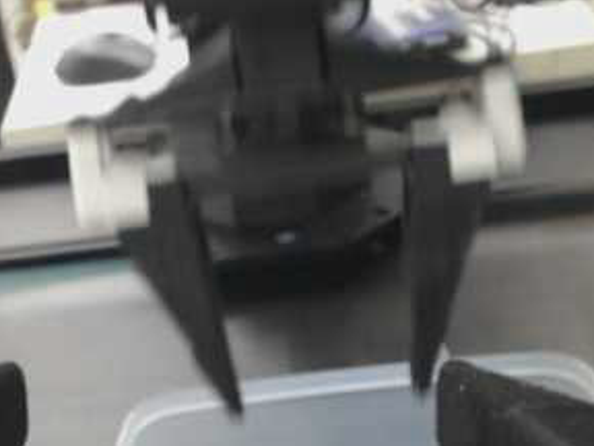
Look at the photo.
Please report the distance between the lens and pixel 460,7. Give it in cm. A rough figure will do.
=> 123
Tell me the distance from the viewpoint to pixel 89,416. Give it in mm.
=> 670
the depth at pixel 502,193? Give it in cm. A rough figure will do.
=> 82
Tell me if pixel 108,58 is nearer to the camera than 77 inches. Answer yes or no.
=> yes
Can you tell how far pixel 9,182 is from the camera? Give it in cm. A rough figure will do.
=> 93
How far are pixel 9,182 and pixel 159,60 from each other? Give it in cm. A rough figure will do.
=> 31
